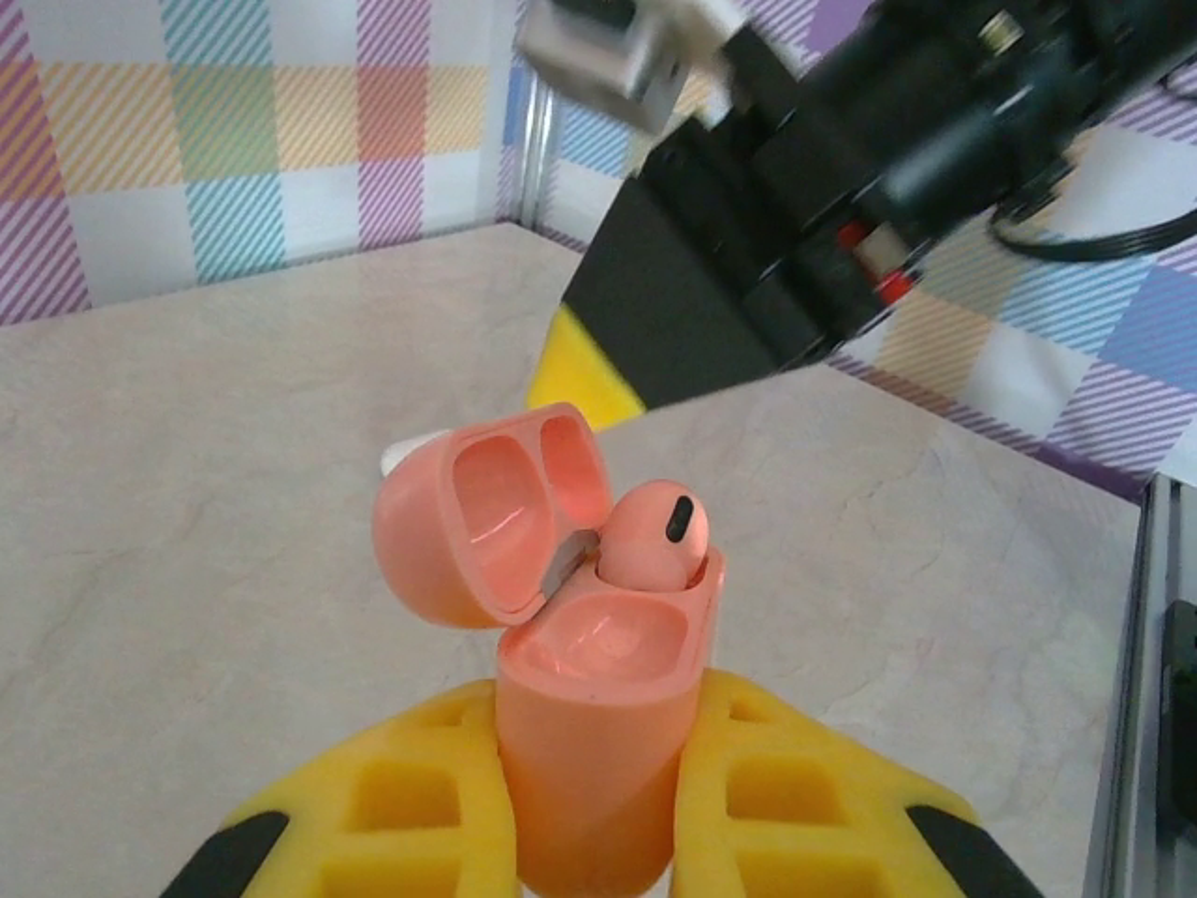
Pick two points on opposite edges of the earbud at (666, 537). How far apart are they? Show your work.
Physical span ≈ 1.5 cm
Endpoints: (603, 528), (707, 543)
Span in pixels = √((707 − 603)² + (543 − 528)²) = 105 px
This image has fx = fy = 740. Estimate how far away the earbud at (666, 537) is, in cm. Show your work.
Depth = focal length × physical span ÷ span in pixels = 740 × 1.5 ÷ 105 = 10.6 cm
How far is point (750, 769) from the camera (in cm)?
6.8
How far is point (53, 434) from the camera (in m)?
0.432
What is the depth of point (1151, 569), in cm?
51.8
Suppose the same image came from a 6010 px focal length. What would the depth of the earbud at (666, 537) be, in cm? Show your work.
Depth = focal length × physical span ÷ span in pixels = 6010 × 1.5 ÷ 105 = 85.9 cm
